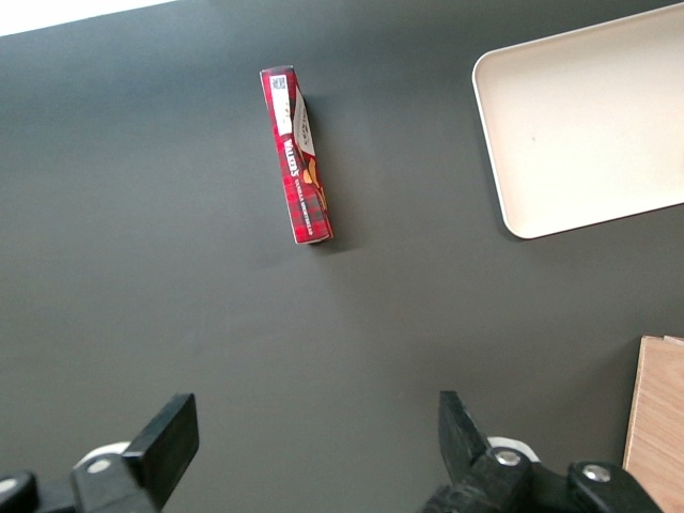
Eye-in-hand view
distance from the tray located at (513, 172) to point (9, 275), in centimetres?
75.4 cm
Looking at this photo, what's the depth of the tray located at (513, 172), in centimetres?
58.1 cm
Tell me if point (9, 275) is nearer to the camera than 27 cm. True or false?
false
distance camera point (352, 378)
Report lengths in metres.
0.596 m
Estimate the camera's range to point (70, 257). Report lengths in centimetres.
61.3 cm
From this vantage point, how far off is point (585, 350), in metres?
0.581 m
